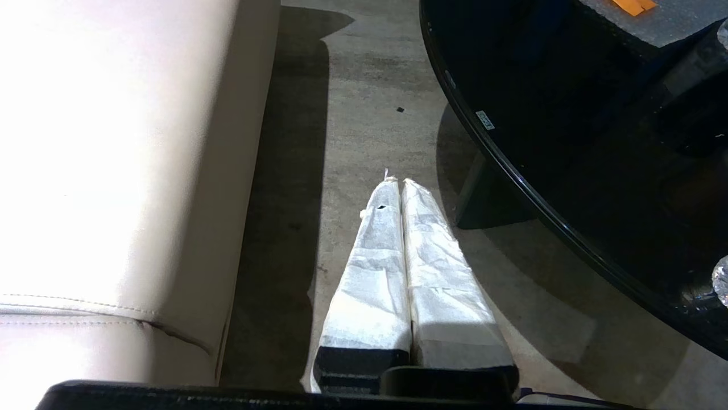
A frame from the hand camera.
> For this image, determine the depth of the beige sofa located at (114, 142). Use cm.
32.5
